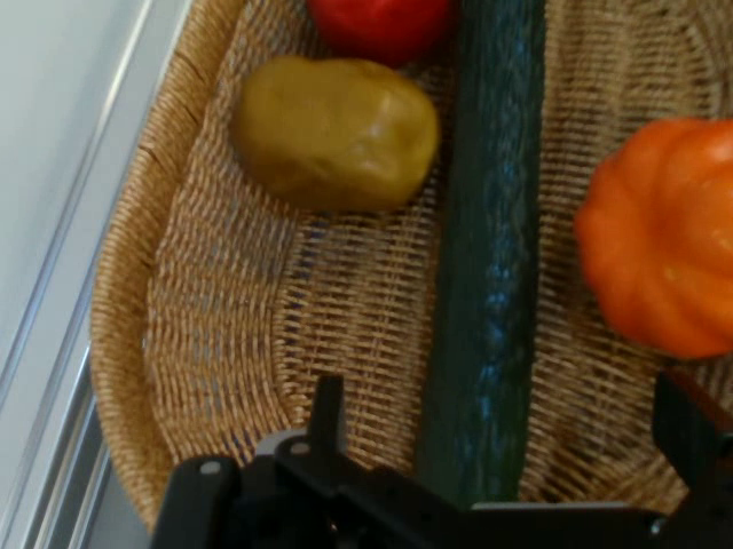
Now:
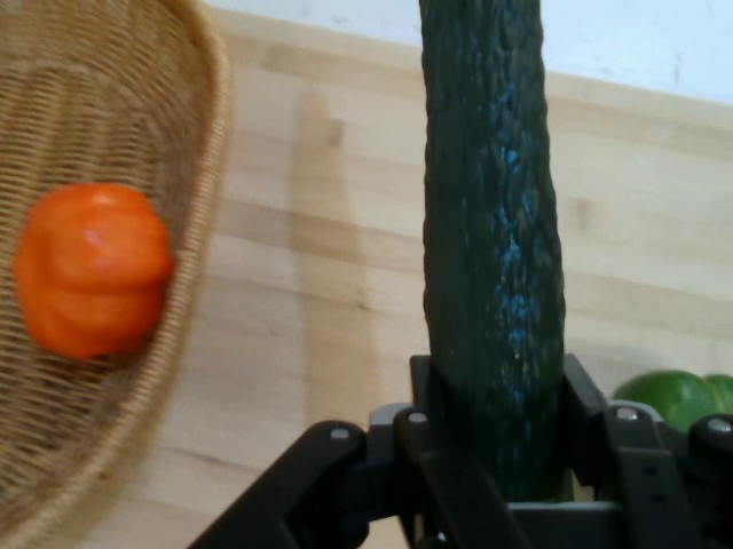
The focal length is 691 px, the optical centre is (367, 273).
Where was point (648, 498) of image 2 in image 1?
on the gripper
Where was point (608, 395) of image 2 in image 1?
out of view
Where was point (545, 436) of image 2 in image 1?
out of view
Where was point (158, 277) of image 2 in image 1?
out of view
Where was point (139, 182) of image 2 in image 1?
[686, 110]
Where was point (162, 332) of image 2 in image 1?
out of view
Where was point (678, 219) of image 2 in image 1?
out of view
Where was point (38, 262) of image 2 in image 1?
[649, 227]
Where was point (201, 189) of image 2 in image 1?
out of view
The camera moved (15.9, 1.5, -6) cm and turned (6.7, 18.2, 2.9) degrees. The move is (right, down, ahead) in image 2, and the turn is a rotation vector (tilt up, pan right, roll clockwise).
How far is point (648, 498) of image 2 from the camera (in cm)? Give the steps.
In image 1: it moves with the camera, so can't triangulate
Depth by eye ≈ 10.2 cm
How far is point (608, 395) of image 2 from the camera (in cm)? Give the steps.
In image 1: out of view, so can't triangulate
Depth by eye ≈ 35.0 cm
